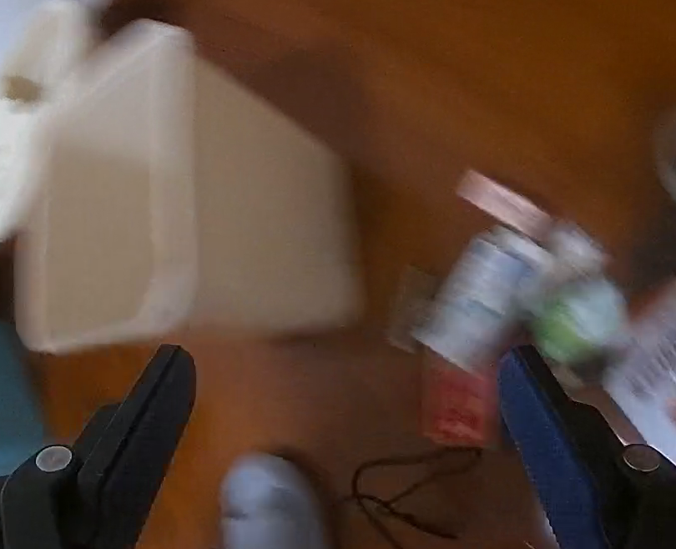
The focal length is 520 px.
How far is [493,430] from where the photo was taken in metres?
0.443

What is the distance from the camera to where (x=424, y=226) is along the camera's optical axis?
19.66 inches

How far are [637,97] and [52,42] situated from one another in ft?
2.722

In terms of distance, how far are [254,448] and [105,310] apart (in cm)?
24.0

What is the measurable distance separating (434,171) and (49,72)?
67.3cm

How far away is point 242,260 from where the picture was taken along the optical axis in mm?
363

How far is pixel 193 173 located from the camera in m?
0.328

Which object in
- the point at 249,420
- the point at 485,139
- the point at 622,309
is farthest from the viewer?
the point at 249,420

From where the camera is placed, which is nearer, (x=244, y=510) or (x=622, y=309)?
(x=622, y=309)

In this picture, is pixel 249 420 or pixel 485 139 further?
pixel 249 420

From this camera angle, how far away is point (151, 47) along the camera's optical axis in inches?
14.10

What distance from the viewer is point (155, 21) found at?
78.6cm

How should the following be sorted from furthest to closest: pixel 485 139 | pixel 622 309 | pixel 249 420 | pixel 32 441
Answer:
pixel 32 441
pixel 249 420
pixel 485 139
pixel 622 309

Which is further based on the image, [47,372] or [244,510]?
[47,372]

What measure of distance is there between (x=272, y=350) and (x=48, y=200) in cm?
28.9

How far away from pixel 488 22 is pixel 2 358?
977 millimetres

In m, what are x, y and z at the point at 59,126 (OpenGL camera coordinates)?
(-0.262, 0.132, -0.420)

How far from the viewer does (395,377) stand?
0.499 m

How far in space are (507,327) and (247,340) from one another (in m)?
0.300

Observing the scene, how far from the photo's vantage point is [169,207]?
0.993 ft

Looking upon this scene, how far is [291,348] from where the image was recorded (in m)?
0.563

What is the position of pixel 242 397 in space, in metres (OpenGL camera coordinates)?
(-0.111, -0.146, -0.591)

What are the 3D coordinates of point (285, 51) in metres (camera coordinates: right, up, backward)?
(-0.068, 0.284, -0.618)
